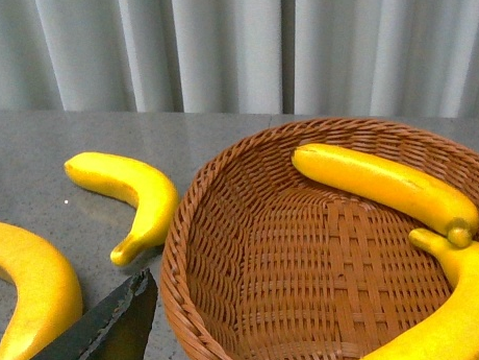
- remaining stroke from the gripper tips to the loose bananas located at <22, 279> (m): 0.138
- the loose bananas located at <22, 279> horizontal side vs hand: left
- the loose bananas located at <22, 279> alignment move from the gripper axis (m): left: 0.185 and down: 0.130
